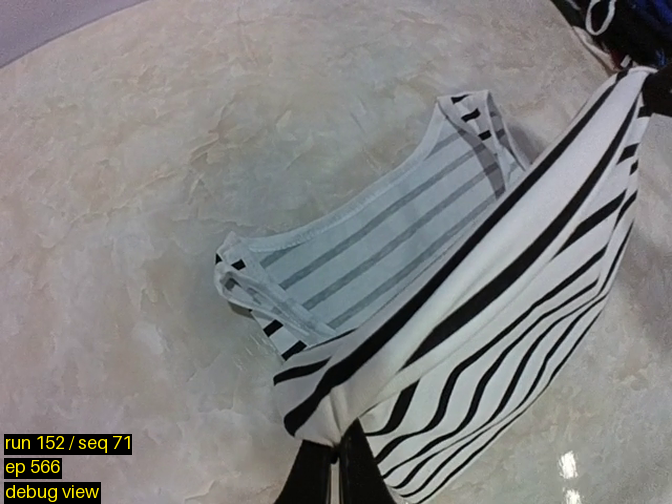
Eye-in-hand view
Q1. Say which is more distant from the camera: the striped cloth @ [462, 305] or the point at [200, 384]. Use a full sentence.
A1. Of the striped cloth @ [462, 305] and the point at [200, 384], the more remote from the camera is the point at [200, 384].

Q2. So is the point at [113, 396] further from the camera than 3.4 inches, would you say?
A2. yes

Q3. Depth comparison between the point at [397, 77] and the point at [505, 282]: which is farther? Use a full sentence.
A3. Between the point at [505, 282] and the point at [397, 77], the one that lies farther from the camera is the point at [397, 77].

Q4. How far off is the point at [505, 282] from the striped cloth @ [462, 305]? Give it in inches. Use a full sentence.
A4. Going straight from the striped cloth @ [462, 305] to the point at [505, 282] covers 0.6 inches.

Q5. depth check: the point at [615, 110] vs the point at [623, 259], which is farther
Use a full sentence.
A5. Between the point at [623, 259] and the point at [615, 110], the one that lies farther from the camera is the point at [623, 259].

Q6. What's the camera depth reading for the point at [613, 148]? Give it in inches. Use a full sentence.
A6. From the viewpoint of this photo, the point at [613, 148] is 4.2 inches away.

